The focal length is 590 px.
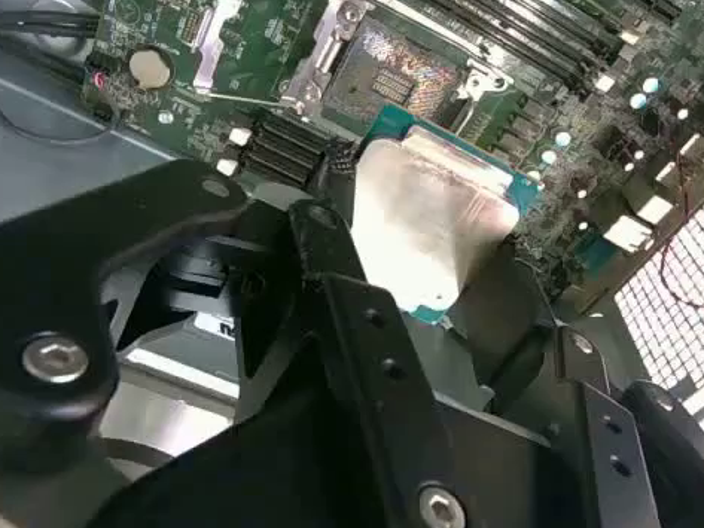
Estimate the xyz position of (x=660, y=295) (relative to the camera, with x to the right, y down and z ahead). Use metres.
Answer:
(0.159, 0.016, 0.296)

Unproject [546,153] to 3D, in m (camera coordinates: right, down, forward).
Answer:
(0.105, -0.059, 0.312)

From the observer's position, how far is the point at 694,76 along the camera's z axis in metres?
0.289

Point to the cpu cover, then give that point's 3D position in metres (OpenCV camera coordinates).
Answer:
[243,34], at (-0.054, -0.114, 0.293)

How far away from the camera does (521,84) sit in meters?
0.298

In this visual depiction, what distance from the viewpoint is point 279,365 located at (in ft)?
0.316

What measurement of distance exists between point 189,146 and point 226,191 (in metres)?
0.242

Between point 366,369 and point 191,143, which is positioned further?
point 191,143

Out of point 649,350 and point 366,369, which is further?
point 649,350

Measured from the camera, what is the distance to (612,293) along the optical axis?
13.00 inches

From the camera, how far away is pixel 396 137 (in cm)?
14.3

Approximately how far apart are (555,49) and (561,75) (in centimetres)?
1.3

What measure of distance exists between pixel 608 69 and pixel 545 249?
0.385 ft

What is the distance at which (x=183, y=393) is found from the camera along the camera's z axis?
22.9 cm

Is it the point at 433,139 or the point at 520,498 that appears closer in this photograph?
the point at 520,498

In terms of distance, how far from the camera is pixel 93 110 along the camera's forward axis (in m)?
0.317

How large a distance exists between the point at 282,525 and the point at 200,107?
0.288 m

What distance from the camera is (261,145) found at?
0.325 m
